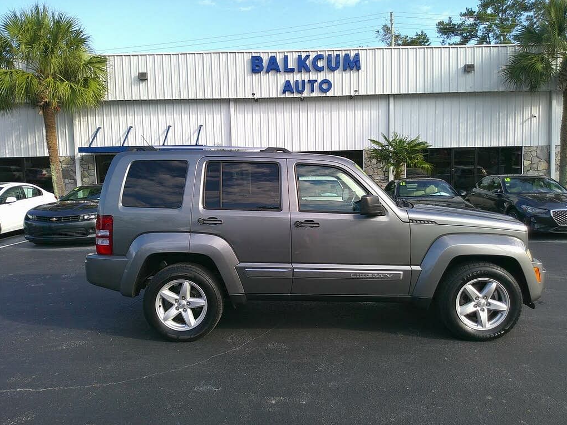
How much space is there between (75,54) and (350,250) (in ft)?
51.5

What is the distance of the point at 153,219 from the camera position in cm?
444

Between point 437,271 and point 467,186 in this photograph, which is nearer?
point 437,271

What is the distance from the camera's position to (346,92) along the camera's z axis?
1848 centimetres

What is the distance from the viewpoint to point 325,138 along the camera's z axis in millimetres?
18888

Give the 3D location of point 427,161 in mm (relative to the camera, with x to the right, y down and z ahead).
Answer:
(6148, -2172, 19220)

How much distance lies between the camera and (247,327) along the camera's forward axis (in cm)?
495

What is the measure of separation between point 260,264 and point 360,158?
15424mm

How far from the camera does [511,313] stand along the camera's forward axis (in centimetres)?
439

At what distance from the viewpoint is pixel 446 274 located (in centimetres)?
451

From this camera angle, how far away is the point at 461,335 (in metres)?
4.43

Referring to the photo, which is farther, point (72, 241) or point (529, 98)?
point (529, 98)

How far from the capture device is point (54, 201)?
1370 cm

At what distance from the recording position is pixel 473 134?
741 inches

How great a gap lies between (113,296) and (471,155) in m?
16.9

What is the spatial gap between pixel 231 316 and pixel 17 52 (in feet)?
49.7

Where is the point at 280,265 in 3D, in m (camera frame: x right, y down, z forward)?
(-0.03, 0.52, 4.42)

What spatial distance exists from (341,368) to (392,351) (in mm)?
623

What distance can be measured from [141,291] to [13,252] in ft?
16.9

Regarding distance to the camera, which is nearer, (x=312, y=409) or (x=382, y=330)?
(x=312, y=409)

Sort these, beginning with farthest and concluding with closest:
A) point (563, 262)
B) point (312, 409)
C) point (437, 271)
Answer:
point (563, 262) > point (437, 271) > point (312, 409)

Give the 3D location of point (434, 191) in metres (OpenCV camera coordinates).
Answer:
(3.92, -0.56, 11.67)

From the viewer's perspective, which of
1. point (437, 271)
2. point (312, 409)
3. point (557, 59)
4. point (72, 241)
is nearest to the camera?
point (312, 409)
